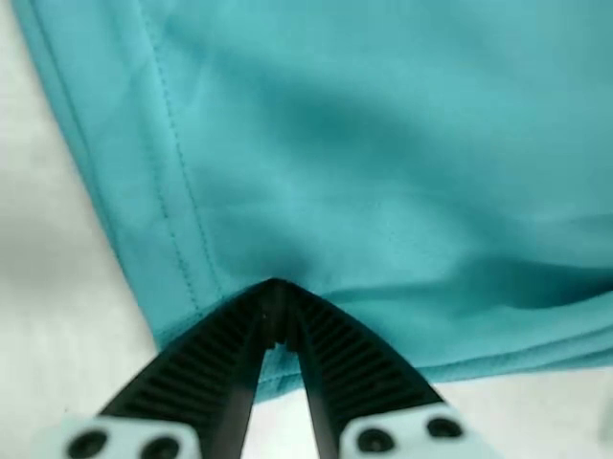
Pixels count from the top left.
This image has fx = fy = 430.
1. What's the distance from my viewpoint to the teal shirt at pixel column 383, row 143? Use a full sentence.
The teal shirt at pixel column 383, row 143 has a depth from the camera of 4.3in.
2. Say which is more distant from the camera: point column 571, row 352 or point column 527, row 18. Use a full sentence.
Of point column 571, row 352 and point column 527, row 18, the more distant from the viewpoint is point column 571, row 352.
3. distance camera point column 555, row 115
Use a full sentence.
Seen from the camera, point column 555, row 115 lies at a depth of 4.2in.
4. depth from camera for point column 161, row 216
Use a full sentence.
The camera sees point column 161, row 216 at a depth of 4.2in.
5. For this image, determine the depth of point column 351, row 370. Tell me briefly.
The camera is separated from point column 351, row 370 by 3.5in.
